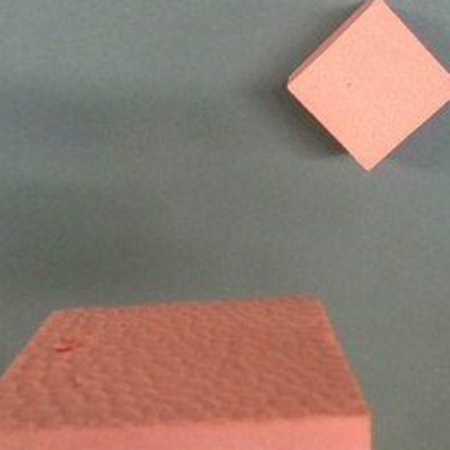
> What gripper opening do I need for the orange block at (372,82)?
2.3 in.
